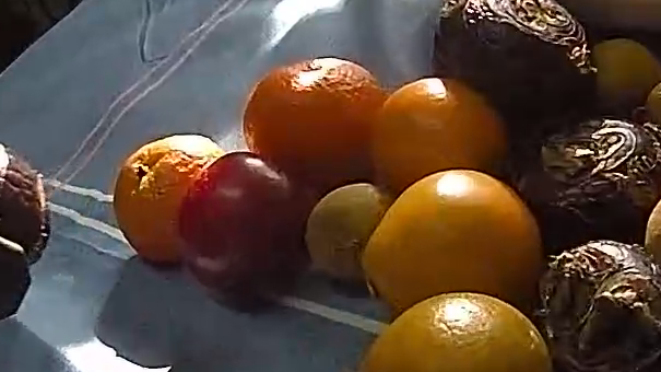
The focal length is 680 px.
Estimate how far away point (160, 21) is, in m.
0.382
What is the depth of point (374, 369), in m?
0.126
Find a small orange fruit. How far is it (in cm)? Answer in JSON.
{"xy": [156, 175], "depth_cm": 19.7}
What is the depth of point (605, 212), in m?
0.154
